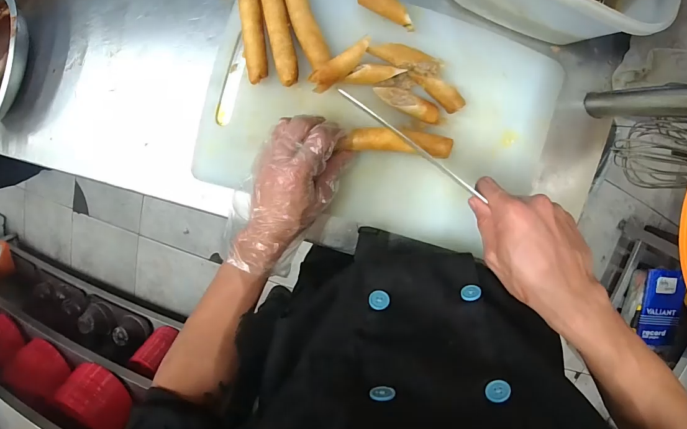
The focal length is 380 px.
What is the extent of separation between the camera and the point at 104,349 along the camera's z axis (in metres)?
1.233

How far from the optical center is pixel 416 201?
0.429m

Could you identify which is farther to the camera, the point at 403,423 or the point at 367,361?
the point at 367,361

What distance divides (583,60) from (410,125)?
23.7cm

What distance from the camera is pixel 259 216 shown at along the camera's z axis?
380 mm

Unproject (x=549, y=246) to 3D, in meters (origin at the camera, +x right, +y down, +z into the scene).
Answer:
(0.154, 0.020, 0.258)

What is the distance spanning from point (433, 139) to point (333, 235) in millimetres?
159

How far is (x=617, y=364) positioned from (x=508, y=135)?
271 millimetres

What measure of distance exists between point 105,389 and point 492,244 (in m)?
1.203

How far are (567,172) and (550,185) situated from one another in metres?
0.030

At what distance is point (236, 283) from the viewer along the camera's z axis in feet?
1.212

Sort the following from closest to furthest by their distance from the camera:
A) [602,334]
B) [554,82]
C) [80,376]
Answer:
[602,334], [554,82], [80,376]

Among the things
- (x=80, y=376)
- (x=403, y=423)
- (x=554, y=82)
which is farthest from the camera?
(x=80, y=376)

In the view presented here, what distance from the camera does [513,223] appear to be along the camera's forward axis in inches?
10.62

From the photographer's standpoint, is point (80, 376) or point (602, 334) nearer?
point (602, 334)

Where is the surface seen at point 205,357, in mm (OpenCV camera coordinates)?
(-138, 133, 337)

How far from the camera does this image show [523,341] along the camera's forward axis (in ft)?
0.940

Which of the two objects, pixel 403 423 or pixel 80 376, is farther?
pixel 80 376

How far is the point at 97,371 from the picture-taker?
1.018 metres

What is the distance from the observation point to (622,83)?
0.364 m

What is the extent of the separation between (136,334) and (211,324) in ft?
3.656

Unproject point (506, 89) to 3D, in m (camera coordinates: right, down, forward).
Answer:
(0.176, -0.146, 0.388)

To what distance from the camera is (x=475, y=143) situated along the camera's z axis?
1.323ft
